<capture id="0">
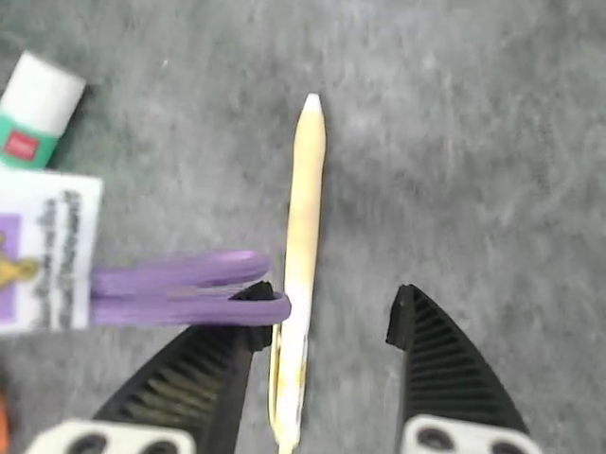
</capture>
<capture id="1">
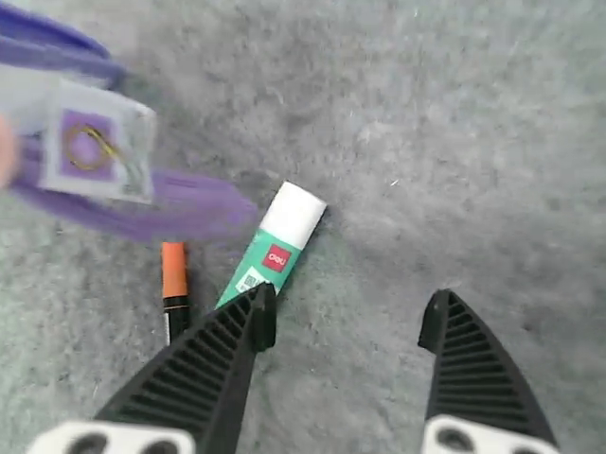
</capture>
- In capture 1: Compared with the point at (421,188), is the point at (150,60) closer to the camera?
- nope
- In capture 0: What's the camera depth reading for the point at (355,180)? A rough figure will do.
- 16 centimeters
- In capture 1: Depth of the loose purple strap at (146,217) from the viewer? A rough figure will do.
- 21 centimeters
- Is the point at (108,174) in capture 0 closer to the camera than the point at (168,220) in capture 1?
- yep
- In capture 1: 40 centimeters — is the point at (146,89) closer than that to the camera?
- yep
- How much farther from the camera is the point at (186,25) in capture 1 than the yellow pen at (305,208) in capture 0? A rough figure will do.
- 7 centimeters
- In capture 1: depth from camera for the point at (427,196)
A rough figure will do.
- 17 centimeters
